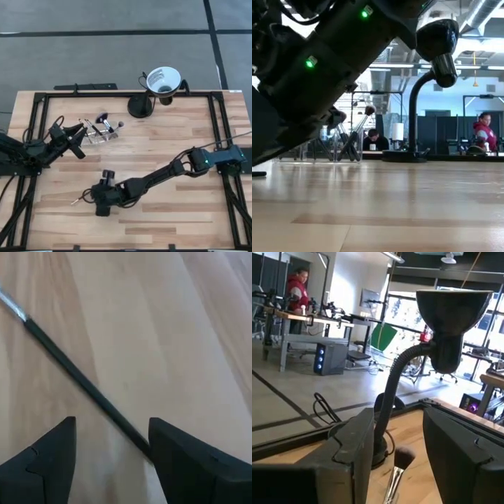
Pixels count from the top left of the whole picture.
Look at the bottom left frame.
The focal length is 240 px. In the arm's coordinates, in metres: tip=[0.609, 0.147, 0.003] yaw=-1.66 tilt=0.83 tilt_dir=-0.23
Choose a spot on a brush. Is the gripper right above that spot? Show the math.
Brush: pixel (68, 362)
Spot straight below the gripper: (108, 430)
Error right in the picture ≈ -0.022 m
Error up in the picture ≈ 0.036 m
Picture right, in the arm's axes = (cos(yaw), sin(yaw)) = (cos(-1.66), sin(-1.66)) = (-0.089, -0.996)
Picture up, in the arm's axes = (-sin(yaw), cos(yaw)) = (0.996, -0.089)
Move = error right × picture right + error up × picture up = -0.022 × (-0.089, -0.996) + 0.036 × (0.996, -0.089) = (0.038, 0.019) m
New position = tip + move = (0.609, 0.147) + (0.038, 0.019) = (0.647, 0.166) m
Length of the move = √(0.038² + 0.019²) = 0.042 m
Lined up (within 0.02 m)? 0.042 ≥ 0.02, so no
